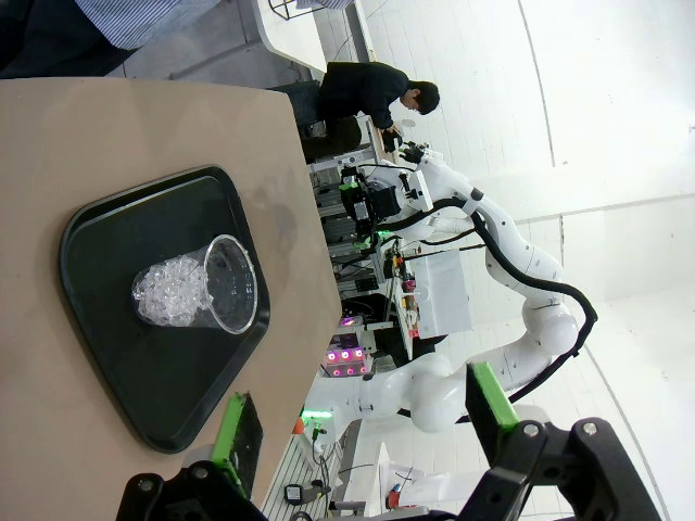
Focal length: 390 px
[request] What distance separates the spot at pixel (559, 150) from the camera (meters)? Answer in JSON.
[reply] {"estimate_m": 3.67}
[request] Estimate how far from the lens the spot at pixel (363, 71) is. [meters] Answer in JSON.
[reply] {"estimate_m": 2.27}
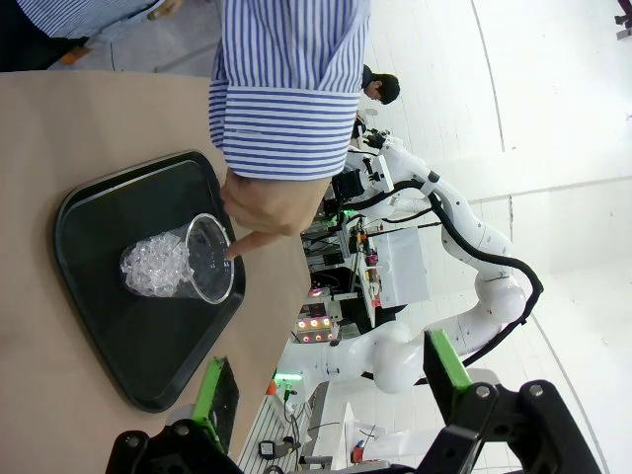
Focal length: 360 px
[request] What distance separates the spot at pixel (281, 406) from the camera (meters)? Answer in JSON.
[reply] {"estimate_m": 1.02}
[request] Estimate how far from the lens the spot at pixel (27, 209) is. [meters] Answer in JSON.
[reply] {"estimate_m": 0.23}
